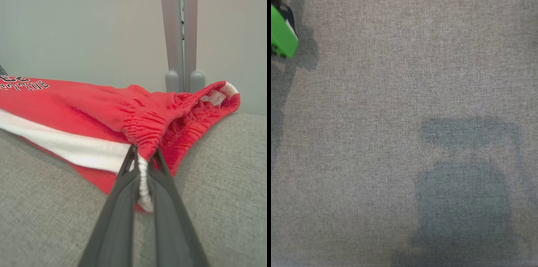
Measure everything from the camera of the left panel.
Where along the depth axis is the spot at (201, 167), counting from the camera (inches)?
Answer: roughly 5.8 inches
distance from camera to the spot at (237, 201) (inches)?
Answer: roughly 4.9 inches
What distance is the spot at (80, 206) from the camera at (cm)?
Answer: roughly 13.8 centimetres
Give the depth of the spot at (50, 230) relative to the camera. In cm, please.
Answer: roughly 12.9 centimetres
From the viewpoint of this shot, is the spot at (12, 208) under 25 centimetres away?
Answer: yep
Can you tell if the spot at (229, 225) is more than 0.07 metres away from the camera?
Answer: yep
